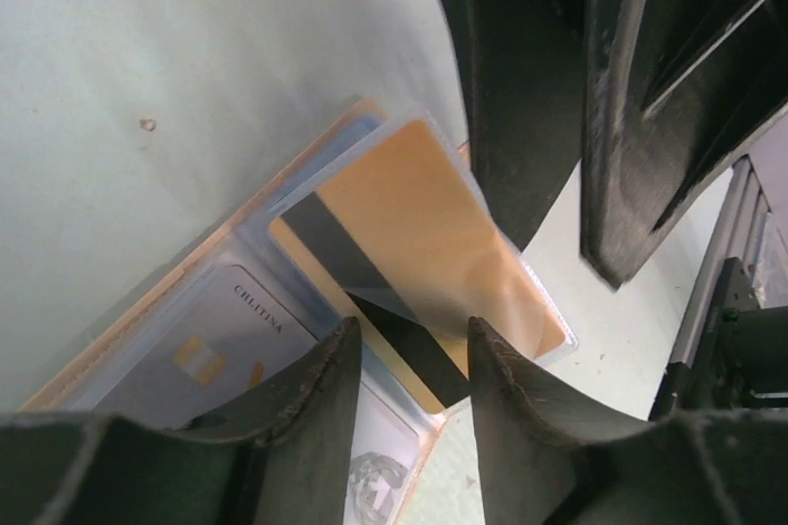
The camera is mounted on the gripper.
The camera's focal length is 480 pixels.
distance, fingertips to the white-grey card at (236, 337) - 2.0 inches
